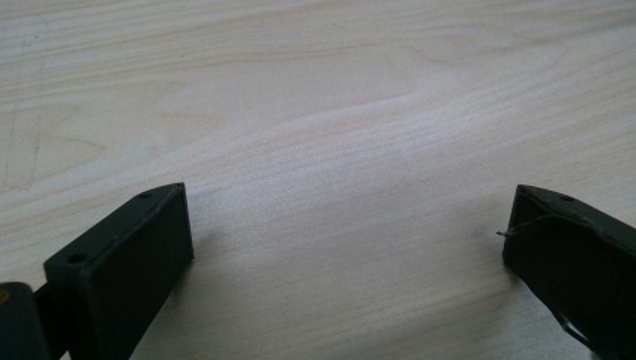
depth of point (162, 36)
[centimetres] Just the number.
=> 14.0
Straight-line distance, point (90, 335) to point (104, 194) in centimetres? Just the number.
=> 6.6
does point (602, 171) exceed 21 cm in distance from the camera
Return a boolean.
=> False
